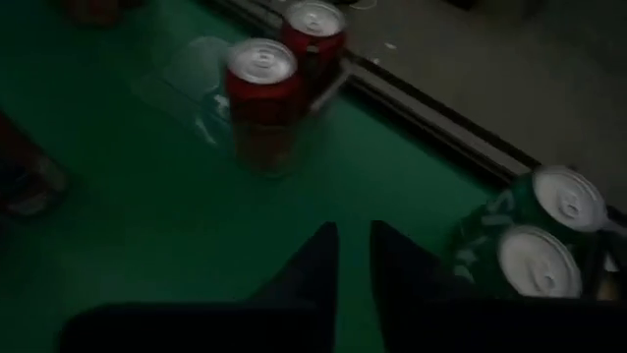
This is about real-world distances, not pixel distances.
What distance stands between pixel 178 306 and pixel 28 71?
1.685ft

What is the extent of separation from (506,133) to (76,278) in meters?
1.791

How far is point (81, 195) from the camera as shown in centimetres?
32.1

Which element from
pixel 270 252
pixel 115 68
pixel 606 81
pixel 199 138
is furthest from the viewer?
pixel 606 81

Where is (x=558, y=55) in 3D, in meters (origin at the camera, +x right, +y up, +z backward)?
(1.528, 0.754, -1.970)

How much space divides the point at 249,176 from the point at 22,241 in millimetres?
215

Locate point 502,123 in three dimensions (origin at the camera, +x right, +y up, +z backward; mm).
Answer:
(970, 272, -1627)

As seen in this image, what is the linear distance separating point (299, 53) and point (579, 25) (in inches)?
109.26

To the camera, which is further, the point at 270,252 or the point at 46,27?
the point at 46,27

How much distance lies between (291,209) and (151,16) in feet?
1.211

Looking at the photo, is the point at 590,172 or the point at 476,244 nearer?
the point at 476,244

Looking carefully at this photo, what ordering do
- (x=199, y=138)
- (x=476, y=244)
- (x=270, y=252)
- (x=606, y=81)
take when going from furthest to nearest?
1. (x=606, y=81)
2. (x=199, y=138)
3. (x=270, y=252)
4. (x=476, y=244)

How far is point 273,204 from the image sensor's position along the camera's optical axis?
340 millimetres

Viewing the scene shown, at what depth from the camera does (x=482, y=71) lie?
181.8 centimetres

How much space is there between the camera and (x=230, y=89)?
10.29 inches

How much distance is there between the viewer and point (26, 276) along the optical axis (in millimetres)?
279

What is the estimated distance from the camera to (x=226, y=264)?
0.994 feet

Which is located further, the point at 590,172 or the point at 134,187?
the point at 590,172

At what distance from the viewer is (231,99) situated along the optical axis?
269 millimetres

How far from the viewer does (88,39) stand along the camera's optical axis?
0.432m

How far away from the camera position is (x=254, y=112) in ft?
0.886

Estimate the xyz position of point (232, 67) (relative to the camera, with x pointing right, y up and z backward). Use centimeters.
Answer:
(-6.5, 8.7, -25.6)

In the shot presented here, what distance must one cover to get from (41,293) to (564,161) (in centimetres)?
193.1
